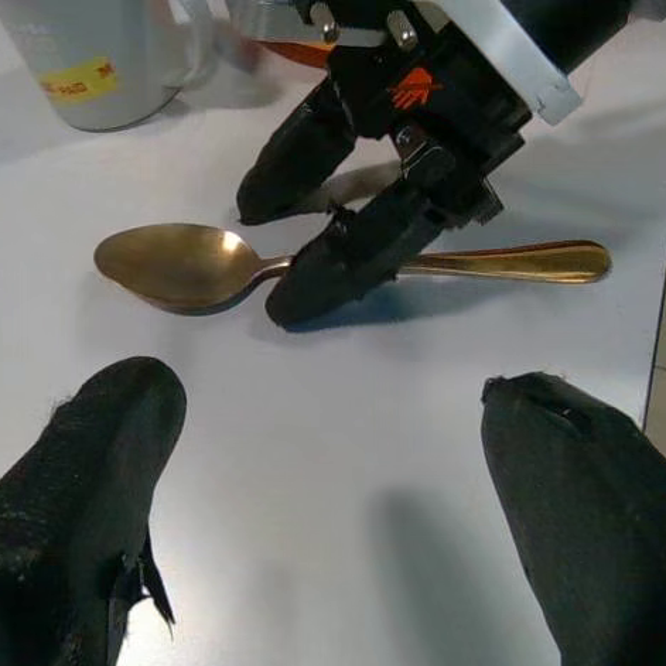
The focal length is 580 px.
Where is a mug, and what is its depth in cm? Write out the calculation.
Location: (106, 60)
Edge pixels: (27, 65), (205, 65)
Size in the image = 205 − 27 = 178 px
Actual size ≈ 8.1 cm
Depth = focal length × actual size / size in the image = 580 × 8.1 / 178 = 26.4 cm
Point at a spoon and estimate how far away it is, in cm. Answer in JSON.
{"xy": [184, 267], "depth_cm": 23.5}
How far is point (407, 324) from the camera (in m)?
0.203
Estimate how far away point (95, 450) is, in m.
0.070
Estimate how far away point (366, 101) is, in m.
0.172
